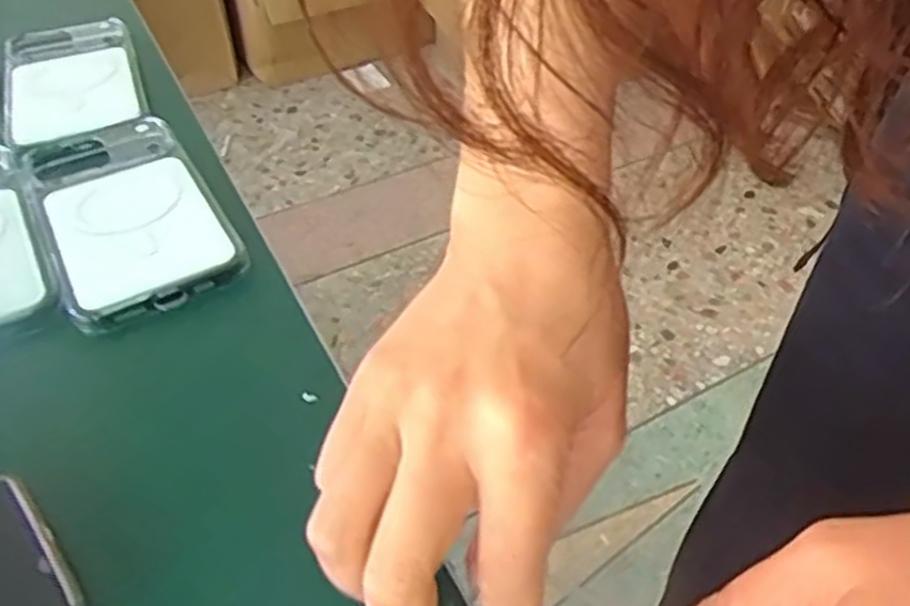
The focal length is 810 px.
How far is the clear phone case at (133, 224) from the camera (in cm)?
41.9
